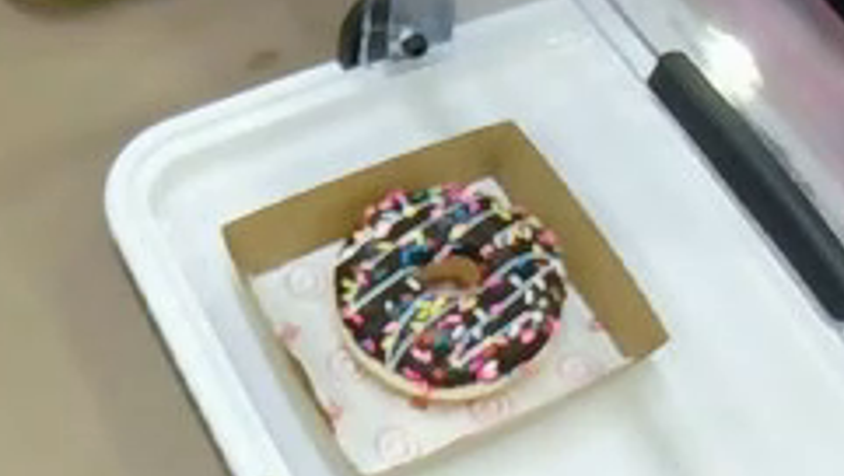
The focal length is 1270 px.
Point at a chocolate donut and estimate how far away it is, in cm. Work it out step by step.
Location: (450, 281)
Edge pixels: (334, 292), (565, 292)
Size in the image = 565 - 334 = 231 px
Physical size: about 9.2 cm
Distance = focal length * physical size / size in the image = 1270 * 9.2 / 231 = 50.6 cm
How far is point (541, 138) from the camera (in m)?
0.582
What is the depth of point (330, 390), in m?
0.498
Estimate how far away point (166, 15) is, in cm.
61.9
